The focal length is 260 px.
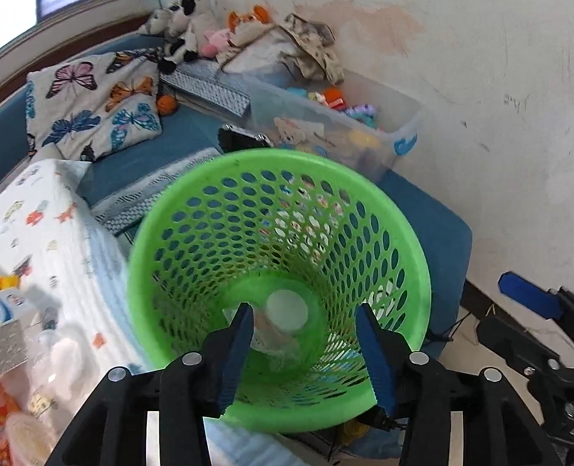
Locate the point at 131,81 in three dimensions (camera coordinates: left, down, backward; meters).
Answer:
(0.621, -0.600, -0.772)

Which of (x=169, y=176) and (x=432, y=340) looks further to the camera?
(x=169, y=176)

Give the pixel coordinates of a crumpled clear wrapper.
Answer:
(273, 341)

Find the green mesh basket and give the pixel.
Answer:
(277, 269)

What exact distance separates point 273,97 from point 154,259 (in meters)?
0.52

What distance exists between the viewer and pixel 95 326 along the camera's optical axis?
0.524 feet

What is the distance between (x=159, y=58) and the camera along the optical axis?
2.755 feet

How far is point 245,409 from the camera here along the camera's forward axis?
0.15m

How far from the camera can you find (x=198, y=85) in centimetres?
83.8

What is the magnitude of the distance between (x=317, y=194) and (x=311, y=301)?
0.649 ft

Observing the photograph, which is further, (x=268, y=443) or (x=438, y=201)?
(x=438, y=201)

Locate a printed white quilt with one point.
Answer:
[48,226]

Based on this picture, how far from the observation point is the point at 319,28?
2.002 ft

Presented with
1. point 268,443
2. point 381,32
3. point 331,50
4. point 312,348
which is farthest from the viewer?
point 331,50

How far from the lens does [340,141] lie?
0.56 metres

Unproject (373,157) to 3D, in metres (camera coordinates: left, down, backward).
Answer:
(-0.193, -0.172, -0.554)

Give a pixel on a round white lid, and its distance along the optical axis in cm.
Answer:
(287,309), 42.0 cm

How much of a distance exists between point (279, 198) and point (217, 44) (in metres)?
0.84

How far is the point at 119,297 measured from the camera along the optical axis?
7.16 inches

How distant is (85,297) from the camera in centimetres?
17.4

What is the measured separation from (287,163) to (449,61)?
59.5 centimetres
